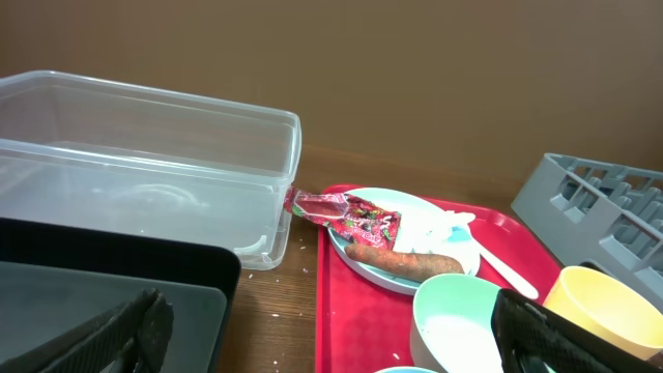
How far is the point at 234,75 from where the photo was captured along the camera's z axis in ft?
1.823

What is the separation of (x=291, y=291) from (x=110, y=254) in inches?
6.22

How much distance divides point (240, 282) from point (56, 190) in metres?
0.177

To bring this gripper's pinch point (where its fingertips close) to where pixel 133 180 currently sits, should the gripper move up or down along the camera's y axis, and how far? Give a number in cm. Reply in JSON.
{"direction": "up", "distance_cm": 3.9}

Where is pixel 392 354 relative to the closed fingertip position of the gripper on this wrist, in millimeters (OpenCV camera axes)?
(50, 104, 181)

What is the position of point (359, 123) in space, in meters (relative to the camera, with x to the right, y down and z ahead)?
(0.049, -0.114, 0.604)

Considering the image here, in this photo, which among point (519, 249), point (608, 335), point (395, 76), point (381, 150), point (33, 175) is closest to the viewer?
point (608, 335)

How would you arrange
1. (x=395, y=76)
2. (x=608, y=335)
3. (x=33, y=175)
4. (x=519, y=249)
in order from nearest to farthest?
1. (x=608, y=335)
2. (x=33, y=175)
3. (x=519, y=249)
4. (x=395, y=76)

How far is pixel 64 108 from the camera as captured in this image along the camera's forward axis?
40.4 centimetres

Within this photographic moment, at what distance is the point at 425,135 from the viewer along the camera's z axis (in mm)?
618

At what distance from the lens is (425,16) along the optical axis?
51.8cm

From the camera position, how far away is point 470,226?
476 millimetres

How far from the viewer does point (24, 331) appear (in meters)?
0.233

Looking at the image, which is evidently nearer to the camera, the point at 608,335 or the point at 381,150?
the point at 608,335

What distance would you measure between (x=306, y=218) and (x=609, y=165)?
515 millimetres

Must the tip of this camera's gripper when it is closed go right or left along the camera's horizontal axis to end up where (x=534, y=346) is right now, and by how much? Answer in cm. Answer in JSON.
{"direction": "right", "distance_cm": 4.7}

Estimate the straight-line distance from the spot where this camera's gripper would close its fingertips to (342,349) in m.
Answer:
0.202

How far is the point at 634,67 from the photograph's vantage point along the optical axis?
568mm

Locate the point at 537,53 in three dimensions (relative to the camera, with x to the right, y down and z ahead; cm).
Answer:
(33.8, -22.2, 55.1)

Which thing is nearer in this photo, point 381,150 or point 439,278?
point 439,278

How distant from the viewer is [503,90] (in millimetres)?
580

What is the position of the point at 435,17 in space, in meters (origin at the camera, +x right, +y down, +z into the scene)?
(0.160, -0.265, 0.519)

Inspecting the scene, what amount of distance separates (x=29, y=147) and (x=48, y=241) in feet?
0.254

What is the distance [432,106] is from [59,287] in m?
0.557

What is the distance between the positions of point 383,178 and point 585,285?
1.036 feet

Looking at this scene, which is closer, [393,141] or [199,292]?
[199,292]

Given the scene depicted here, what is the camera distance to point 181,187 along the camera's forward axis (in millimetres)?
289
